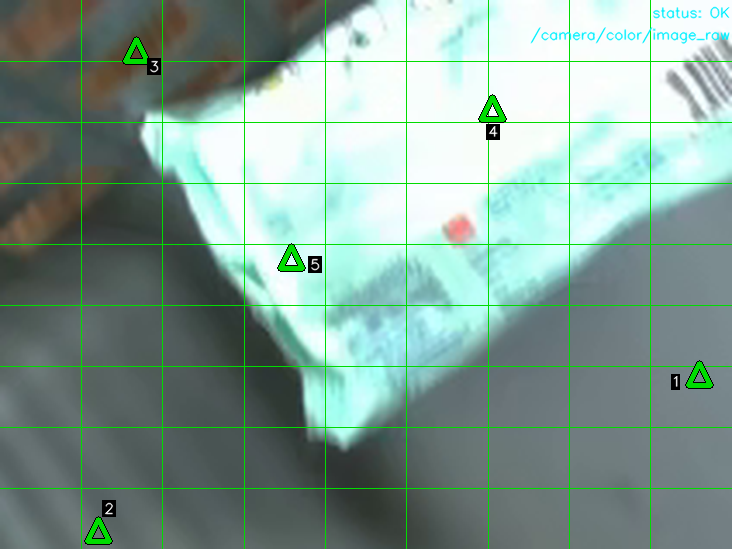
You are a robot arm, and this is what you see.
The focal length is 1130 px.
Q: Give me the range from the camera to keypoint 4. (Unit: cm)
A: 21.6 cm
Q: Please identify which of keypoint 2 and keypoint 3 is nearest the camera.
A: keypoint 3
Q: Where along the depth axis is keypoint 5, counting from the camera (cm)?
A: 21.5 cm
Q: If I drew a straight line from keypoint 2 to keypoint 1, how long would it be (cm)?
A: 13.8 cm
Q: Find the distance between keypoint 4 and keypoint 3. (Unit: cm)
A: 6.6 cm
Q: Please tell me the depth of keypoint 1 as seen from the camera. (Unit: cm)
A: 22.7 cm
